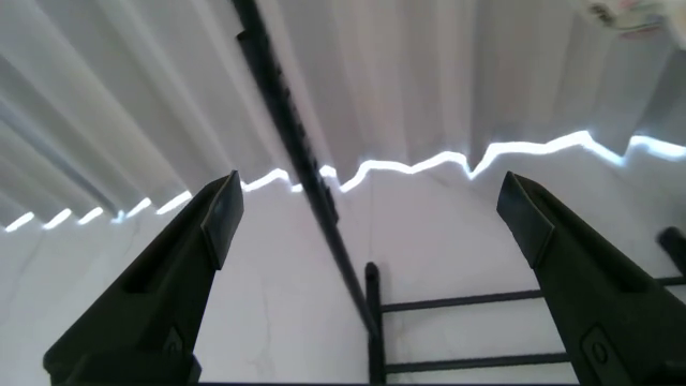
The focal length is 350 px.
Let me check the distance from the spot at pixel <373, 117> to the spot at pixel <131, 153>. (Unit: metres)
roughly 0.88 m
Can you tell how far the spot at pixel <286, 197> is from the camera? (Unit: metres)
The spot at pixel <286, 197> sits about 1.26 m away.
Estimate the camera's range to the spot at pixel <19, 152>. (Unit: metres)
1.25 m.
Please report the distance between the lens and the spot at pixel <493, 243>. (Unit: metres)
The spot at pixel <493, 243> sits about 0.95 m away.
What's the distance between the spot at pixel <330, 173> and the spot at pixel <493, 243>? (Unit: metres)
That's roughly 0.60 m.
Quick one: depth of the spot at pixel <373, 117>? (Unit: metres)
Somewhere near 1.24 m.
Report the depth value at the spot at pixel <131, 153>. (Unit: metres)
Around 1.25 m.
So how far away from us is the spot at pixel <179, 181> in this picture? (Unit: metres)
I'd estimate 1.36 m.
